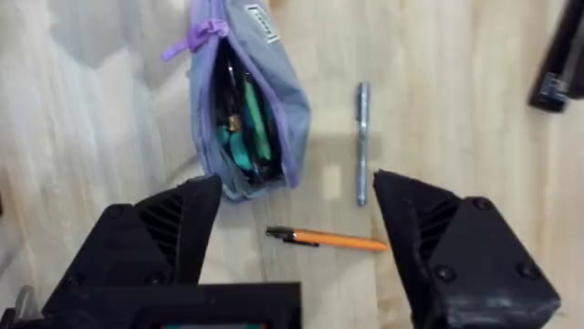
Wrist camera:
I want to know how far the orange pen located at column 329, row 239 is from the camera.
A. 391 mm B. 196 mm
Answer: A
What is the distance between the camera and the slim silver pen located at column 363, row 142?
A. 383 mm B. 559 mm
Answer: A
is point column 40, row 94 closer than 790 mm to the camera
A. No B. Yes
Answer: B
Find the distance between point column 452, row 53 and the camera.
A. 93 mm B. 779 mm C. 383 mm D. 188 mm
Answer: C
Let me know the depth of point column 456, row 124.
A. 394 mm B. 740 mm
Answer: A
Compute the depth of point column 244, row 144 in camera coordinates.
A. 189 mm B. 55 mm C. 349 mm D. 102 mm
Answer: C
